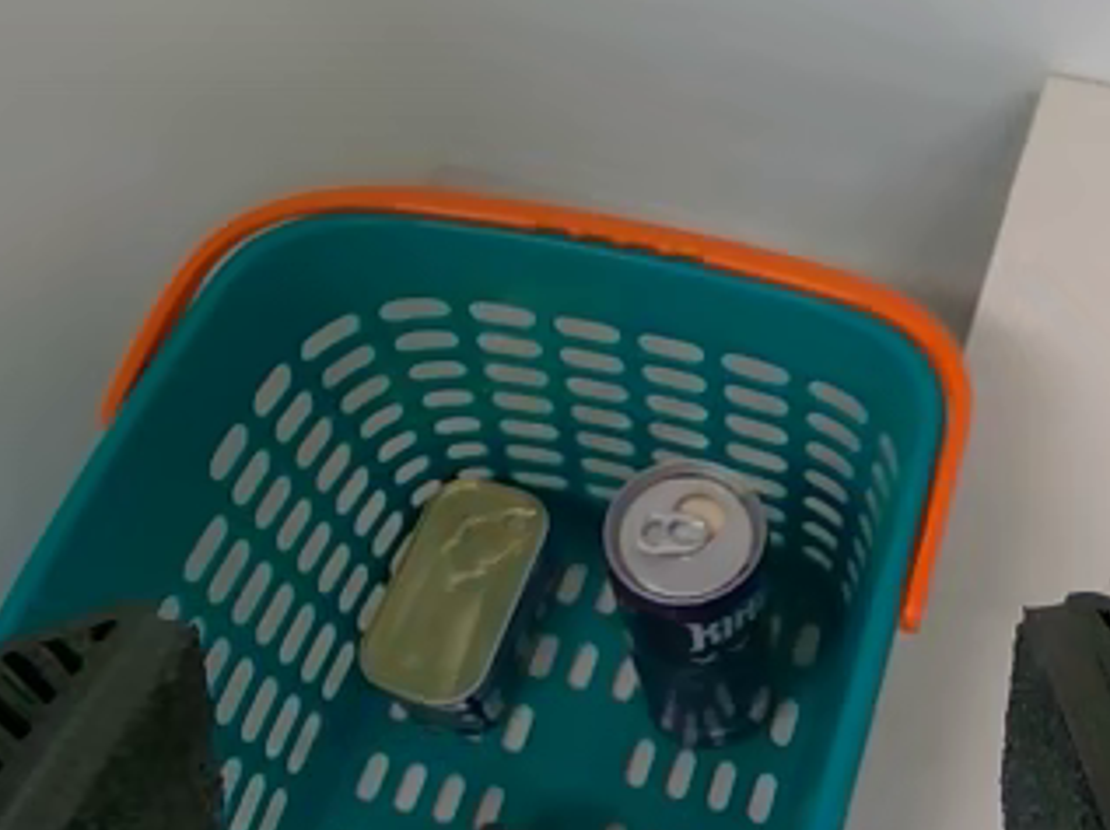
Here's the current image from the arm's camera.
**Question:** quick check: the basket or the dark purple can closer to cam?
**Answer:** It's the dark purple can.

**Question:** Tell me how wide the dark purple can is.
**Answer:** About 1.9 inches across.

**Question:** What is the distance between the dark purple can seen at (684,534) and the basket seen at (358,351), measured point to point?
**Answer:** Roughly 6.5 inches.

